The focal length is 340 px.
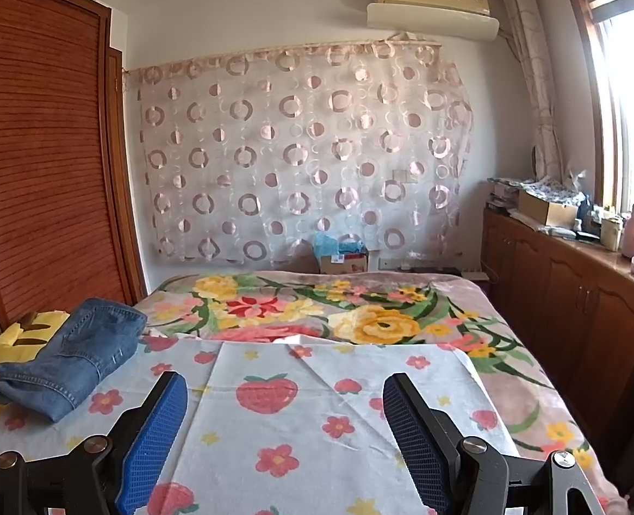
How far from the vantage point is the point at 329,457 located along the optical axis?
0.972 ft

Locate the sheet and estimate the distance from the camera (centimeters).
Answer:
(315, 436), 32.7 centimeters

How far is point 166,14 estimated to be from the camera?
1.70 meters

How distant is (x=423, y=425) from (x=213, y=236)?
217.3 centimetres

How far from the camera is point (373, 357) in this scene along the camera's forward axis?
0.47m

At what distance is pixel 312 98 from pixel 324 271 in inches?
41.83

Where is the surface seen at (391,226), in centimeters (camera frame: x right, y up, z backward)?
(47.4, 20.1, -214.0)

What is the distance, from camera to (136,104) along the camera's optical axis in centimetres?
184.3

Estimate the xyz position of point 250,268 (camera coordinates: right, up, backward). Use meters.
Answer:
(-0.434, -0.073, -2.201)

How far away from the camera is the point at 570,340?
3.965 ft

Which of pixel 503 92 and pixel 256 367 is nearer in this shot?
pixel 256 367

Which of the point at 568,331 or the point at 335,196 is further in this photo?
the point at 335,196

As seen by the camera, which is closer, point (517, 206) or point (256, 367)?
point (256, 367)

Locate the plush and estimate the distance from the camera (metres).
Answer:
(15, 339), 0.519 metres

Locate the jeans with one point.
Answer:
[75,355]

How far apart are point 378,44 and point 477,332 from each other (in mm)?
1794

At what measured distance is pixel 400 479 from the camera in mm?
264

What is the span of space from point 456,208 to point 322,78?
1.18m

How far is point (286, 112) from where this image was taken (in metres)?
1.95

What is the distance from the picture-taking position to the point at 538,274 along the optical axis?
1501 millimetres
